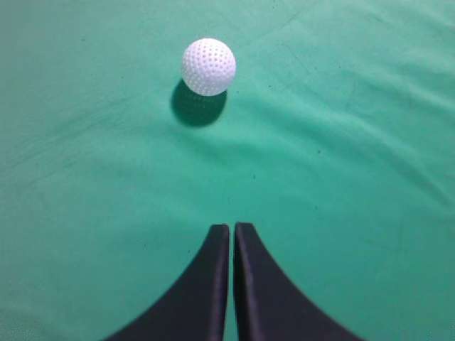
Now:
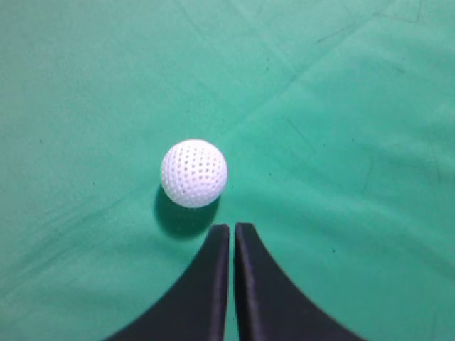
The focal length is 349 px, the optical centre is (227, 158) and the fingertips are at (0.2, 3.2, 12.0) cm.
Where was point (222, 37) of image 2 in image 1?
out of view
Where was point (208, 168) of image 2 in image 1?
[221, 59]
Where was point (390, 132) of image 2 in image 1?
[370, 65]
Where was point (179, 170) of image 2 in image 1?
[198, 57]
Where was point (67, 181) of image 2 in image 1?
[100, 73]
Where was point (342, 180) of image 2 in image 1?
[329, 97]
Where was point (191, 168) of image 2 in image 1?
[208, 56]
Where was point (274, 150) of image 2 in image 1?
[274, 68]
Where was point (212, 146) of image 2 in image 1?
[225, 46]
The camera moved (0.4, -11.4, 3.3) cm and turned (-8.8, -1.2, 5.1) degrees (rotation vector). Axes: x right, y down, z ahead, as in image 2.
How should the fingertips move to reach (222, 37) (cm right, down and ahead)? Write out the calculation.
In image 1: out of view, so can't triangulate
Estimated depth ≈ 24.4 cm
Right of the camera = (x - centre x) · depth / focal length = (222 - 227) · 24.4 / 349 = -0.3 cm
Down from the camera = (y - centre y) · depth / focal length = (37 - 158) · 24.4 / 349 = -8.5 cm
Offset = (right, down, depth) - fingertips = (-0.3, -8.5, 24.4) - (0.2, 3.2, 12.0) = (-0.5, -11.7, 12.4) cm
Would the fingertips close on that exact spot? no
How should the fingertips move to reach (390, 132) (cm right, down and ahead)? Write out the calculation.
In image 1: (370, 65)
Lens distortion: small
Corrected for the turn = (370, 65) rotated by (8.8, 1.2, -5.1) degrees = (375, -10)
Parallax in y = -10 - 132 = -142 px
Pixels from centre = -10 - 158 = -168 px
Depth = (focal length · move down - pixels from centre · move ahead) / parallax = (349 · (-11.4) - (-168) · 3.3) / (-142) = (-3978.6 - (-554.4)) / (-142) = -3424.2 / (-142) = 24.1 cm
Right of the camera = (x - centre x) · depth / focal length = (390 - 227) · 24.1 / 349 = 11.3 cm
Down from the camera = (y - centre y) · depth / focal length = (132 - 158) · 24.1 / 349 = -1.8 cm
Offset = (right, down, depth) - fingertips = (11.3, -1.8, 24.1) - (0.2, 3.2, 12.0) = (11.1, -5.0, 12.1) cm
Would the fingertips close on that exact spot? no
